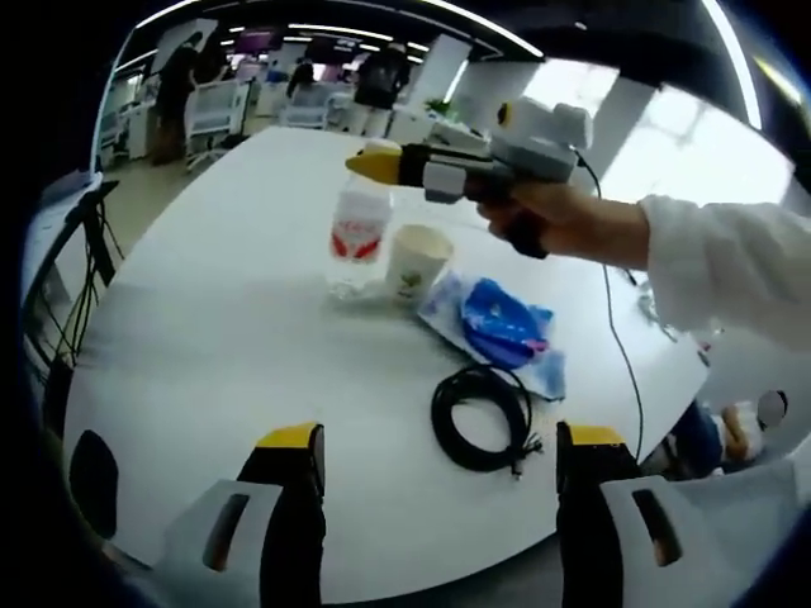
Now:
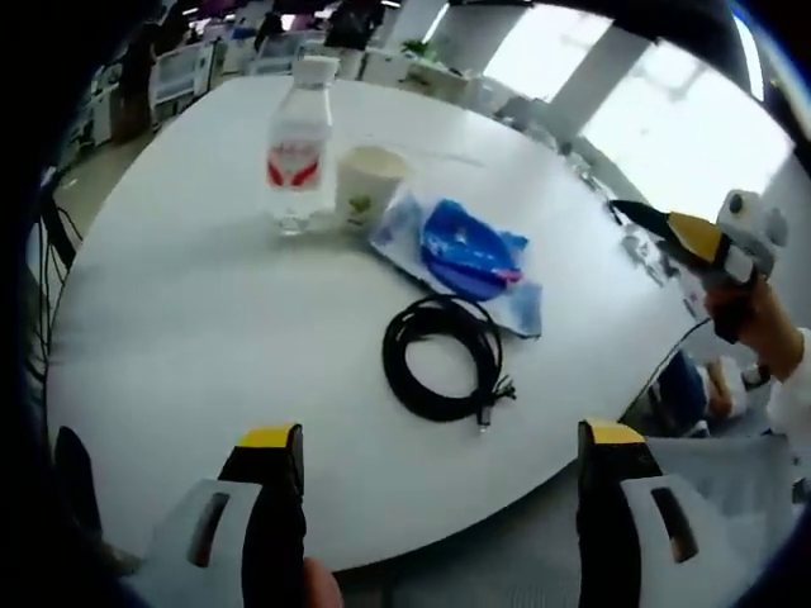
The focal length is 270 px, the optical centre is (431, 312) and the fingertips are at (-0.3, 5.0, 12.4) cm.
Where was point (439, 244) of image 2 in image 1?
[477, 318]
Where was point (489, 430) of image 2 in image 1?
[521, 480]
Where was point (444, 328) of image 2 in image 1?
[483, 393]
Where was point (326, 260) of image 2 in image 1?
[378, 327]
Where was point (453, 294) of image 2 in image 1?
[490, 363]
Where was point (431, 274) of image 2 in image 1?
[471, 345]
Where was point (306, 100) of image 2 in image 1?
[371, 183]
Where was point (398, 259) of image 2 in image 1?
[443, 330]
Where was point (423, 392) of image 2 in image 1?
[466, 446]
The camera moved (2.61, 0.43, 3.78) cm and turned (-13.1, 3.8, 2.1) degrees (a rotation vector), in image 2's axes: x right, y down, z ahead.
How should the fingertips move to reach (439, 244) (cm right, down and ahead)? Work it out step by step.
In image 1: (477, 318)
Lens distortion: small
With the camera's turn undone = (477, 318) rotated by (13.1, -3.8, -2.1) degrees = (459, 254)
Parallax in x = 459 - 439 = 20 px
Pixels from centre = 459 - 431 = 28 px
Depth = (focal length × move right - pixels from centre × move ahead) / parallax = (270 × 2.61 - 28 × 3.78) / 20 = (704.7 - 105.84) / 20 = 598.86 / 20 = 29.9 cm
Right of the camera ≈ 0.9 cm
Down from the camera ≈ -7.7 cm
Offset = (right, down, depth) - fingertips = (0.9, -7.7, 29.9) - (-0.3, 5.0, 12.4) = (1.2, -12.7, 17.5) cm
Between the fingers? no
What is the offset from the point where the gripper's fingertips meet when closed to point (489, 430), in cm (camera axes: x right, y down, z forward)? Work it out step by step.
In image 1: (521, 480)
Lens distortion: too large to triangulate
Depth ≈ 22.2 cm
Right of the camera ≈ 5.3 cm
Down from the camera ≈ 10.6 cm
Offset = (right, down, depth) - fingertips = (5.3, 10.6, 22.2) - (-0.3, 5.0, 12.4) = (5.6, 5.6, 9.8) cm
Between the fingers? no
